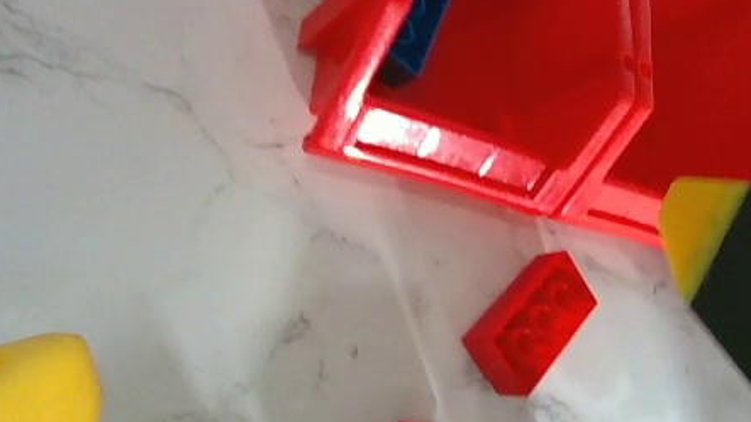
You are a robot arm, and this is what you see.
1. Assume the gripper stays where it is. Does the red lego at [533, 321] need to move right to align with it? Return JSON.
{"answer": false}
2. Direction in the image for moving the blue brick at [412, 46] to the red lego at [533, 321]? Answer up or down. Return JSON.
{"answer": "down"}
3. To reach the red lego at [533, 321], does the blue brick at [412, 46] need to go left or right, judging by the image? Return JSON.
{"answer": "right"}
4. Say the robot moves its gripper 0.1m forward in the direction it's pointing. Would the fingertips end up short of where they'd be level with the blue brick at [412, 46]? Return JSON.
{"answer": true}
